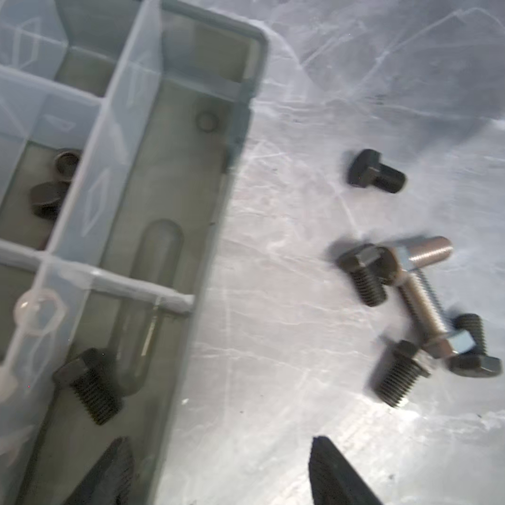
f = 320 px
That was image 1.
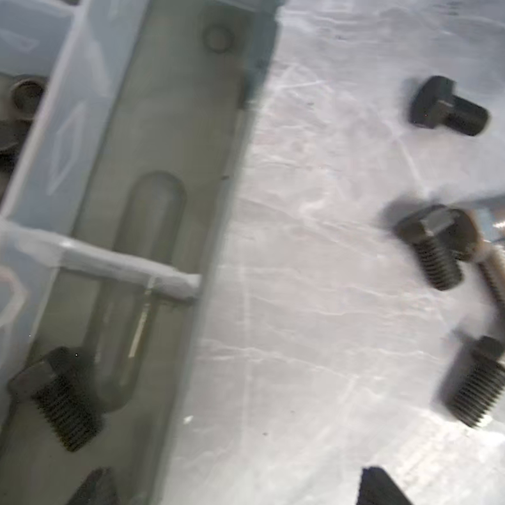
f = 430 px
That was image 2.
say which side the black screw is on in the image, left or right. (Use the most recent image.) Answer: left
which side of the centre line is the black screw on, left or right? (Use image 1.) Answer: left
